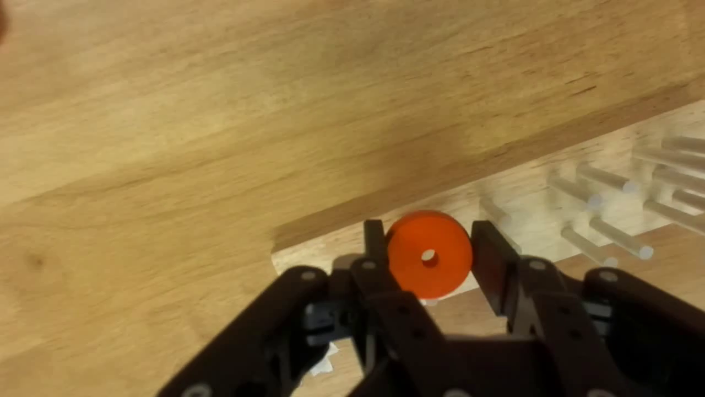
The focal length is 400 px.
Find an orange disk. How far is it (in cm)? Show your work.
Position in the image: (407, 271)
Opposite edges: (424, 210), (436, 301)
Apparent size = sqrt((436 - 424)**2 + (301 - 210)**2) = 92 px
Actual size ~ 3.7 cm
Distance from the camera = focal length * actual size / apparent size = 400 * 3.7 / 92 = 16.1 cm
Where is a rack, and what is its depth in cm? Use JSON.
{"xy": [324, 242], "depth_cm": 19.8}
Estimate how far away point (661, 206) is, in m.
0.185
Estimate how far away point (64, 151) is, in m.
0.198
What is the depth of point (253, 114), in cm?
19.4
